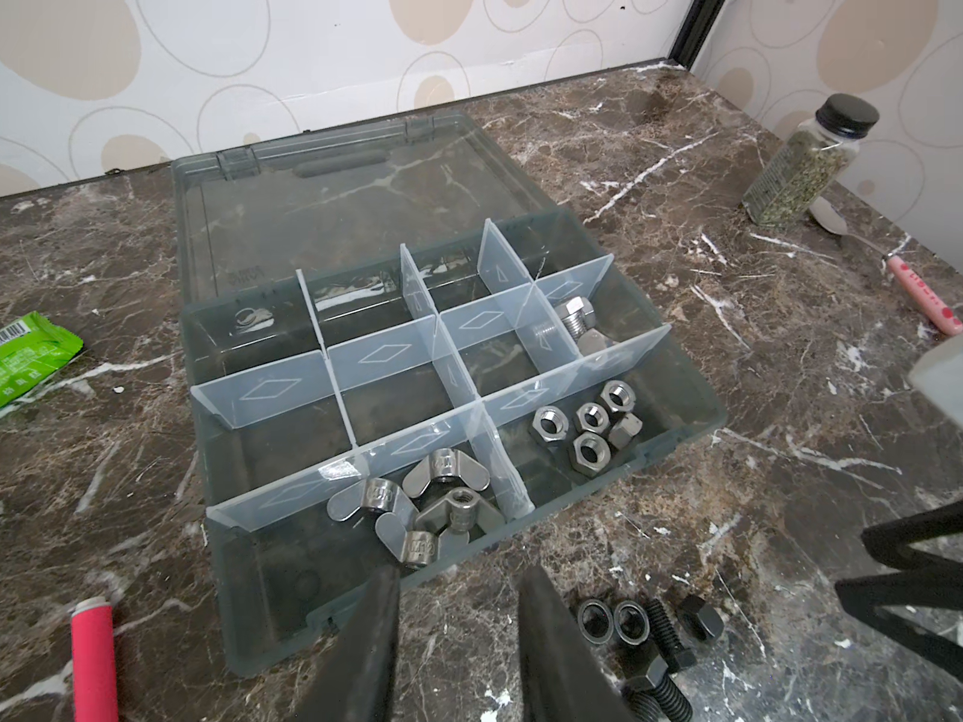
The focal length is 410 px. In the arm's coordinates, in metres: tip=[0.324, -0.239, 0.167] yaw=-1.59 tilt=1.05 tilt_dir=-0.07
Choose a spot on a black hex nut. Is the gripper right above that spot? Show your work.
Black hex nut: pixel (700, 618)
Going straight down, the gripper lands at: (427, 624)
Offset right in the image ≈ 0.149 m
Offset up in the image ≈ 0.001 m
Image right, in the arm's axes = (cos(yaw), sin(yaw)) = (cos(-1.59), sin(-1.59)) = (-0.019, -1.000)
Image up, in the arm's axes = (-sin(yaw), cos(yaw)) = (1.000, -0.019)
Move = offset right * image right + offset up * image up = 0.149 * (-0.019, -1.000) + 0.001 * (1.000, -0.019) = (-0.002, -0.149) m
Target = tip + move = (0.324, -0.239) + (-0.002, -0.149) = (0.322, -0.388) m
Distance to move = sqrt((-0.002)^2 + (-0.149)^2) = 0.149 m
Lined up (within 0.02 m)? 0.149 >= 0.02, so no
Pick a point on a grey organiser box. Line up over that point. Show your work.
Grey organiser box: pixel (380, 259)
Going straight down, the gripper lands at: (427, 624)
Offset right in the image ≈ -0.044 m
Offset up in the image ≈ 0.210 m
Image right, in the arm's axes = (cos(yaw), sin(yaw)) = (cos(-1.59), sin(-1.59)) = (-0.019, -1.000)
Image up, in the arm's axes = (-sin(yaw), cos(yaw)) = (1.000, -0.019)
Move = offset right * image right + offset up * image up = -0.044 * (-0.019, -1.000) + 0.210 * (1.000, -0.019) = (0.211, 0.040) m
Target = tip + move = (0.324, -0.239) + (0.211, 0.040) = (0.535, -0.199) m
Distance to move = sqrt(0.211^2 + 0.040^2) = 0.215 m
Lined up already (within 0.02 m)? 0.215 >= 0.02, so no
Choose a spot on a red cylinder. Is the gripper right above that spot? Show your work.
Red cylinder: pixel (95, 670)
Going straight down, the gripper lands at: (427, 624)
Offset right in the image ≈ -0.160 m
Offset up in the image ≈ -0.018 m
Image right, in the arm's axes = (cos(yaw), sin(yaw)) = (cos(-1.59), sin(-1.59)) = (-0.019, -1.000)
Image up, in the arm's axes = (-sin(yaw), cos(yaw)) = (1.000, -0.019)
Move = offset right * image right + offset up * image up = -0.160 * (-0.019, -1.000) + (-0.018) * (1.000, -0.019) = (-0.015, 0.160) m
Target = tip + move = (0.324, -0.239) + (-0.015, 0.160) = (0.309, -0.079) m
Distance to move = sqrt((-0.015)^2 + 0.160^2) = 0.161 m
Lined up (within 0.02 m)? 0.161 >= 0.02, so no
